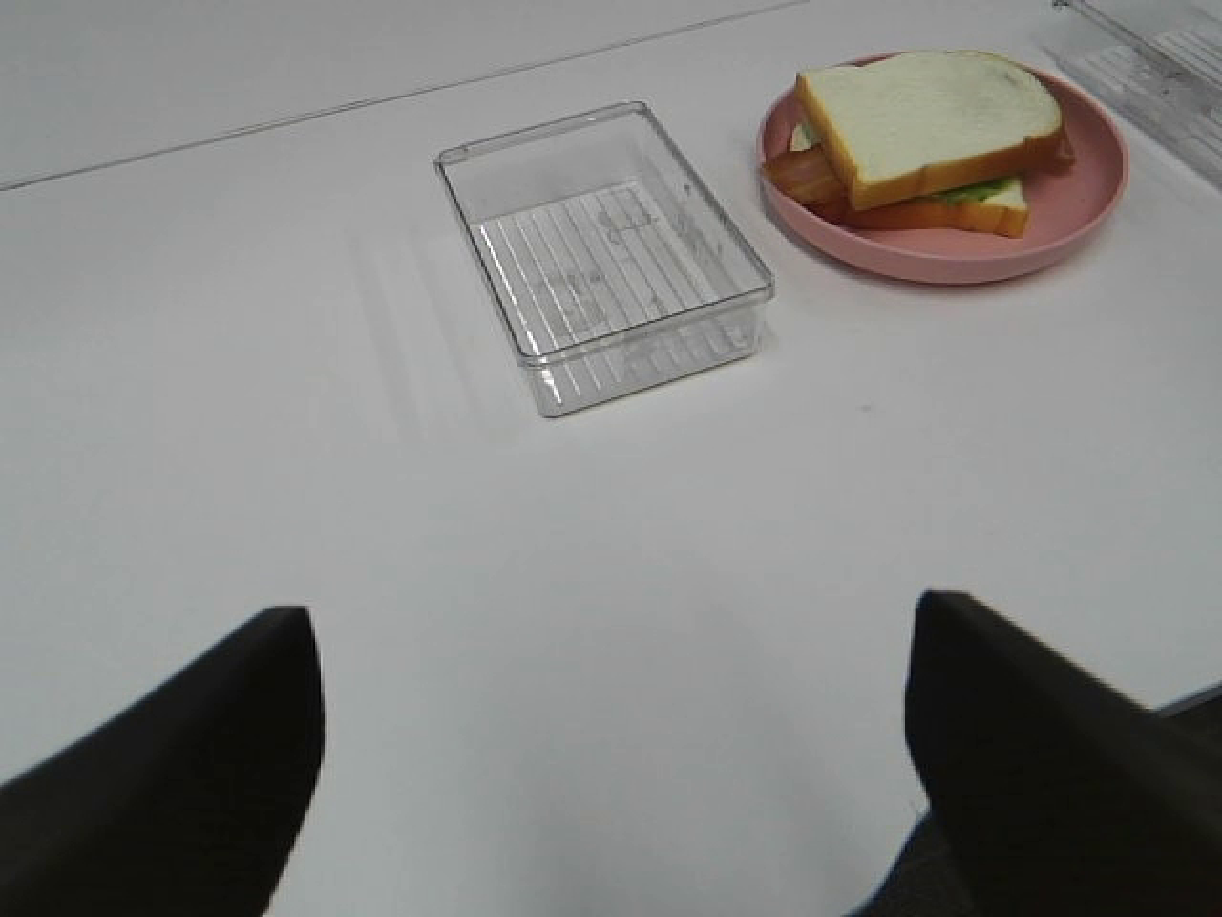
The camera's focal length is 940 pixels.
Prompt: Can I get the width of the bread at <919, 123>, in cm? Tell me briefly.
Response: 13.1 cm or so.

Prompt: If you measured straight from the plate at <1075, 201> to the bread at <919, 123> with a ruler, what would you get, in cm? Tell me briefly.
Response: About 10.5 cm, straight-line.

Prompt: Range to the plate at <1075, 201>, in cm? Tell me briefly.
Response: That's 54.7 cm.

